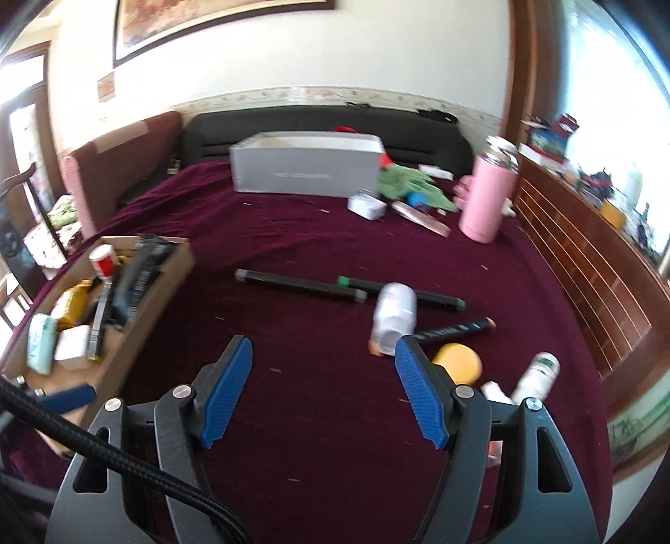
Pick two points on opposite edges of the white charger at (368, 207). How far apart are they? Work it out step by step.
Real size ~ 6.6 cm
Edge pixels: (348, 197), (384, 215)
Size in the image = sqrt((384 - 348)**2 + (215 - 197)**2) = 40 px
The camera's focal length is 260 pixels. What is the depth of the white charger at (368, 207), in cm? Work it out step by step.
Distance = focal length * real size / size in the image = 260 * 6.6 / 40 = 42.9 cm
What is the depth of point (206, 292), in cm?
28.2
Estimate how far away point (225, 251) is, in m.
0.339
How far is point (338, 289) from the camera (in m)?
0.274
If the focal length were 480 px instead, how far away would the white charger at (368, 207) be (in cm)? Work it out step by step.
Distance = focal length * real size / size in the image = 480 * 6.6 / 40 = 79.2 cm
